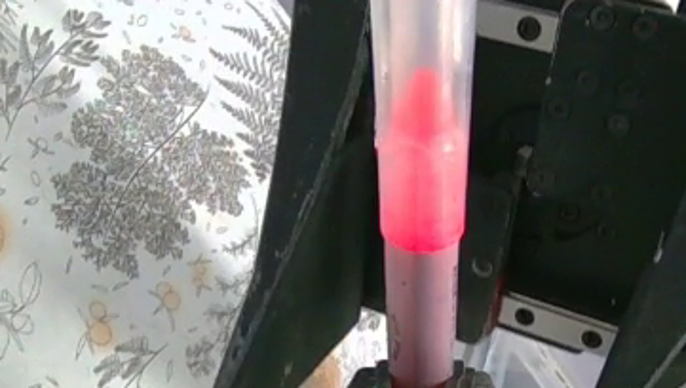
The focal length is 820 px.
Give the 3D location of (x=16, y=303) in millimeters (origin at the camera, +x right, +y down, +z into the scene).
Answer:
(-133, 46, 349)

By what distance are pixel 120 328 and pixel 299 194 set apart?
216mm

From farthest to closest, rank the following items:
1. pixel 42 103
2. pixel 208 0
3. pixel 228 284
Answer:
pixel 208 0, pixel 228 284, pixel 42 103

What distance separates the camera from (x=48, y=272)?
0.367m

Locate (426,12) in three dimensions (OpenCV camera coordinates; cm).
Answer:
(1.0, -2.1, 9.7)

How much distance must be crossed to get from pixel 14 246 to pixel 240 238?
0.452 ft

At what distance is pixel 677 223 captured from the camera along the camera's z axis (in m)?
0.166

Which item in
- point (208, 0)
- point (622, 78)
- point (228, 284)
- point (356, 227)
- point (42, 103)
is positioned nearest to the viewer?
point (622, 78)

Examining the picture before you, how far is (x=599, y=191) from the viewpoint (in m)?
0.195

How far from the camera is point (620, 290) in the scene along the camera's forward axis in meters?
0.212

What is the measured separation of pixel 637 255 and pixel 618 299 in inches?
0.71

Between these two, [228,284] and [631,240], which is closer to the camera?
[631,240]

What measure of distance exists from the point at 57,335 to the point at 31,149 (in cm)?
8.9

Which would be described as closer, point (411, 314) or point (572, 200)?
point (411, 314)

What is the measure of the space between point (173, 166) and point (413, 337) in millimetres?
351

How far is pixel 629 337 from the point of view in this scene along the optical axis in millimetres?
161

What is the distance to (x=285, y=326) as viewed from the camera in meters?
0.192

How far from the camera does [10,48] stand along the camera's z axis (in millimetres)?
409

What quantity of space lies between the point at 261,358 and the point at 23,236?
0.216 meters

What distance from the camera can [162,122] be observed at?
46.6 centimetres

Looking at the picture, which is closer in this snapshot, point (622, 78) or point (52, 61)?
point (622, 78)

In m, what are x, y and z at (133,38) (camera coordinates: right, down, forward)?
(-0.113, -0.084, 0.479)

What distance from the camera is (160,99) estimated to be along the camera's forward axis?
1.558 ft
